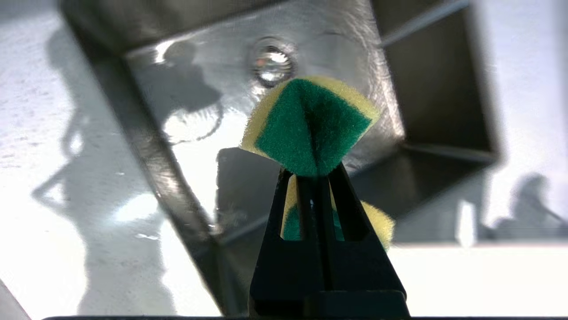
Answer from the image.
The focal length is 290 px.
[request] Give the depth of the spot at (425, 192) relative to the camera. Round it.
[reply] 18 inches.
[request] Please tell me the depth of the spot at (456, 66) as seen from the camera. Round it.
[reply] 19 inches.
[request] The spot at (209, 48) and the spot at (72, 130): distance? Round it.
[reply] 12 inches.
